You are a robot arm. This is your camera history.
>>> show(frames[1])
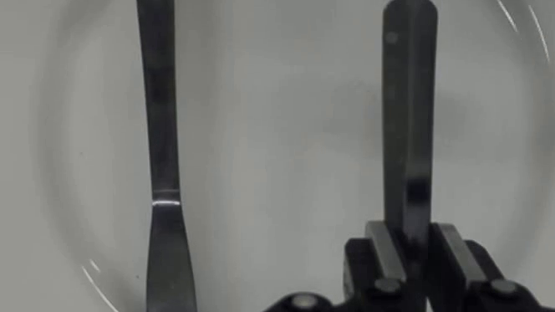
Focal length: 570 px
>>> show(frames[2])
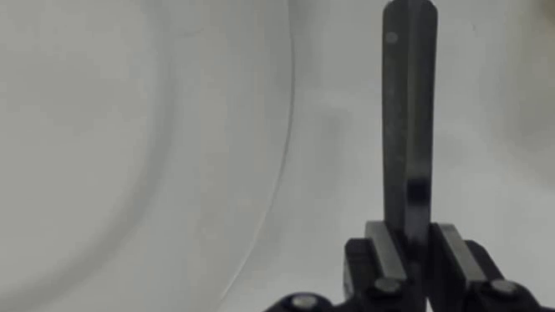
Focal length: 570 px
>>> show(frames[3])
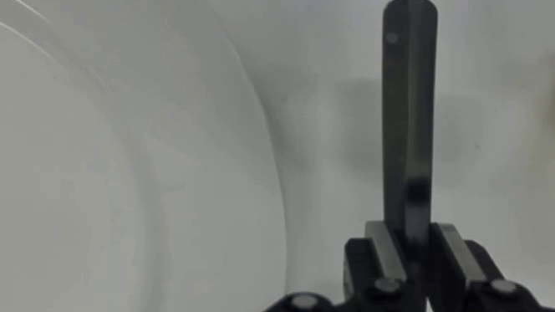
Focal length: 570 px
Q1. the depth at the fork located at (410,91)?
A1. The camera is 0.159 m from the fork located at (410,91).

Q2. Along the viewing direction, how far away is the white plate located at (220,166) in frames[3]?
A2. About 0.179 m from the camera.

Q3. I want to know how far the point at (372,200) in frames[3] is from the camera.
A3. Looks like 0.201 m.

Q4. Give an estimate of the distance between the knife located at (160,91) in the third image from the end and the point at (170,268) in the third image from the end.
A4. Around 0.060 m, point to point.

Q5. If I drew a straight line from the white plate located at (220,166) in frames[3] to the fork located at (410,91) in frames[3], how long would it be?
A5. Somewhere around 0.062 m.

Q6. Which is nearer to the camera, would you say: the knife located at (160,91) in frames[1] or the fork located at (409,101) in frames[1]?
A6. The fork, I think.

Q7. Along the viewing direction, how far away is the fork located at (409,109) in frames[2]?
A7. It's about 0.161 m away.

